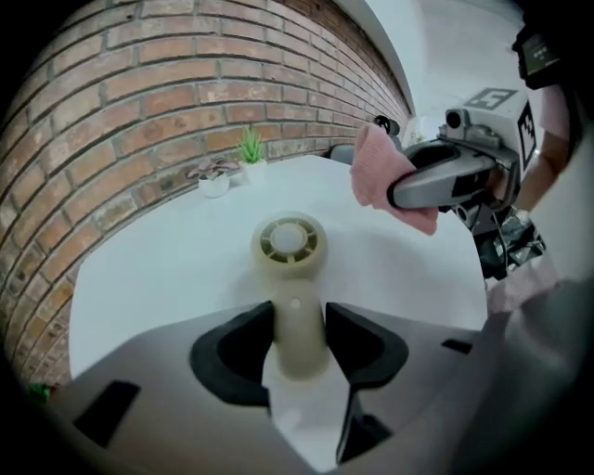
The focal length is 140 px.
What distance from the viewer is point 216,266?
146mm

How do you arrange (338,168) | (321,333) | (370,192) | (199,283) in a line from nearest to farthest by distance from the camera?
(321,333)
(370,192)
(199,283)
(338,168)

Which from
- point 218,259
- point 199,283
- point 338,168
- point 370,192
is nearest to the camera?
point 370,192

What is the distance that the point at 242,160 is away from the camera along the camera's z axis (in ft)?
0.918

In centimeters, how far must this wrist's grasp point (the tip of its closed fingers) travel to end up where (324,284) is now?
3.3

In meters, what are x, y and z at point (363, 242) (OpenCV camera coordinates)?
(0.089, 0.010, 0.181)

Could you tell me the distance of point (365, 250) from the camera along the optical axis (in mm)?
172

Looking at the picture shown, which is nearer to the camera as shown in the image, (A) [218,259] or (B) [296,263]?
(B) [296,263]

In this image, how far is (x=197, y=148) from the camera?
246 millimetres

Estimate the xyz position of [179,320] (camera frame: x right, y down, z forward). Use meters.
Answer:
(-0.120, 0.086, 0.103)

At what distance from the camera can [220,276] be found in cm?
13.8

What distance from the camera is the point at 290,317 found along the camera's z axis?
0.286 ft

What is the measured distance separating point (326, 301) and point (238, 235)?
0.140 meters

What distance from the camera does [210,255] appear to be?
6.16 inches

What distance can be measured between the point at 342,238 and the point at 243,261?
131 mm

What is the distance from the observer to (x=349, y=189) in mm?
296

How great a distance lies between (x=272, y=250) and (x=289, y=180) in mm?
255

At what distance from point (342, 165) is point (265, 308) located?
0.480 meters

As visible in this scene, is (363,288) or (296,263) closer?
(296,263)

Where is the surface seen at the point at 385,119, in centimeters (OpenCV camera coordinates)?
(61.7, -82.7, 72.0)

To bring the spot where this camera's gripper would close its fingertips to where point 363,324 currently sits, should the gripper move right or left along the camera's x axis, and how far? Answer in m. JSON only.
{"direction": "right", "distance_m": 0.026}

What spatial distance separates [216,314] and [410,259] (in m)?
0.241

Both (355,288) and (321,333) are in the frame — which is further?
(355,288)

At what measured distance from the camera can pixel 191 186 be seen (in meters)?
0.279

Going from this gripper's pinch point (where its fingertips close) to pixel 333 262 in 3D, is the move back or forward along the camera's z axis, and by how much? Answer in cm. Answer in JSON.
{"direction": "forward", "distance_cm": 4.8}

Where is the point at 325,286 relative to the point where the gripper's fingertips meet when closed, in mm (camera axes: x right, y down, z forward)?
(19, -2, 26)

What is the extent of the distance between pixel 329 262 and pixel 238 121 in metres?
0.388
